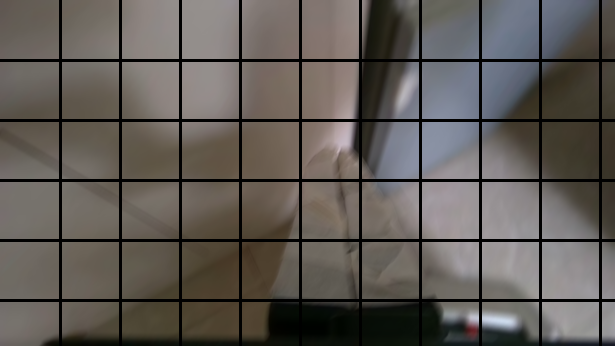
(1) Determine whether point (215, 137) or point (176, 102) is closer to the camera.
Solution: point (176, 102)
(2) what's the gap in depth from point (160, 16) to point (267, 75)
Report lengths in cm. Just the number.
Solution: 15.3
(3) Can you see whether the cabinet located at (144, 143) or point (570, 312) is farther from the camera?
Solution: point (570, 312)
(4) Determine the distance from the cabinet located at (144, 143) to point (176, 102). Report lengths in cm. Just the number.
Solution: 9.2
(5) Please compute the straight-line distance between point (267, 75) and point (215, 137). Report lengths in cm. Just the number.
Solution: 14.8
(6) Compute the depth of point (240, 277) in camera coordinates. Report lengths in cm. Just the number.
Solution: 109.5
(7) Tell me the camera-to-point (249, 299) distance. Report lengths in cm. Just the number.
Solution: 106.7
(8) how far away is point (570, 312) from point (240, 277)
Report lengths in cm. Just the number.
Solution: 108.5
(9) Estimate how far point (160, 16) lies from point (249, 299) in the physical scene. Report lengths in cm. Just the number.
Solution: 93.5
